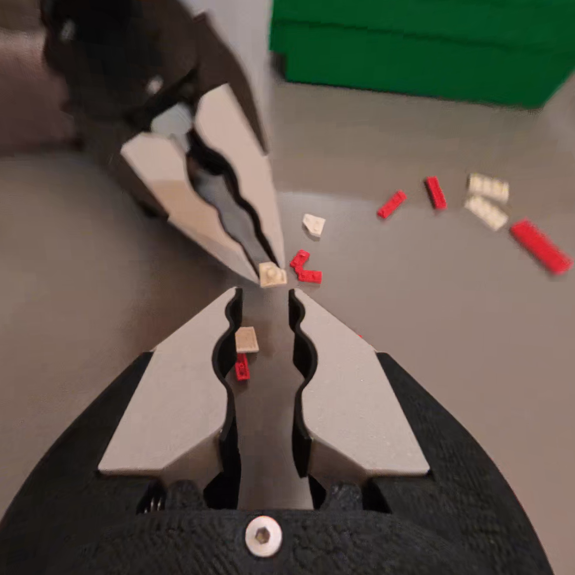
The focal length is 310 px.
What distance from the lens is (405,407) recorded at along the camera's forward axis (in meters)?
0.076

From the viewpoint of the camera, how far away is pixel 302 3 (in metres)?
0.285

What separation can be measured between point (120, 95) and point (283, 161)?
0.481ft

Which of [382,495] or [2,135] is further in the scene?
[2,135]

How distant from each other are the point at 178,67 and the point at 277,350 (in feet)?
0.523

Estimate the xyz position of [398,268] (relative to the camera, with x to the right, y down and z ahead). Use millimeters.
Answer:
(80, -11, 239)

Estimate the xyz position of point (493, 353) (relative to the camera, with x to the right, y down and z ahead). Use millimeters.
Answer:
(134, 46, 212)

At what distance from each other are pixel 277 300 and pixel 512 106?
339mm

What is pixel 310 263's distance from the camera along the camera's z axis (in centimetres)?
23.1

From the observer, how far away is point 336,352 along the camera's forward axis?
9.5cm

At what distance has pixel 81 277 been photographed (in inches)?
7.96

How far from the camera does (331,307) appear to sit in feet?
0.706

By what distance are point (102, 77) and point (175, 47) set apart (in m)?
0.039

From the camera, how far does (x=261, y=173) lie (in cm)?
18.2

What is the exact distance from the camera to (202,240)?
0.179m

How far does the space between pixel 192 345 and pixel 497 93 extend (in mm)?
404

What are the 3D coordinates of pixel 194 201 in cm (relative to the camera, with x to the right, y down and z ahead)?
(-5.2, -4.5, 17.4)

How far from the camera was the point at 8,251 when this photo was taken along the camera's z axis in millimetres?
206

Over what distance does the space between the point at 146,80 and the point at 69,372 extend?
162 millimetres
